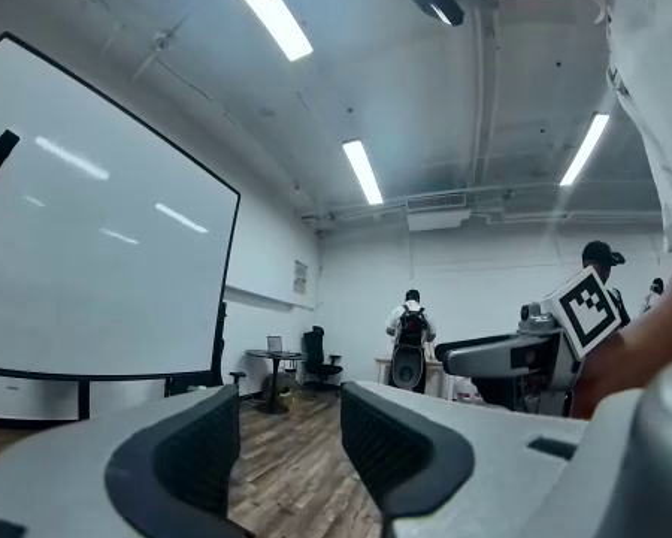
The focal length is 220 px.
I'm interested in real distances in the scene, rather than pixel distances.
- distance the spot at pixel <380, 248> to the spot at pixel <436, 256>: 4 feet
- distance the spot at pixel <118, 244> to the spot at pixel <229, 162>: 8 feet
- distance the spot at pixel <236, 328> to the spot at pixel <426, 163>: 12 feet
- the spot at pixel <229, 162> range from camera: 8 feet
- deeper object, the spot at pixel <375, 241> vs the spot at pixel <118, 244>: the spot at pixel <375, 241>
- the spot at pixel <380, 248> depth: 15 feet
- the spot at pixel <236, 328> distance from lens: 9 feet
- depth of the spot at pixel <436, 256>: 14 feet
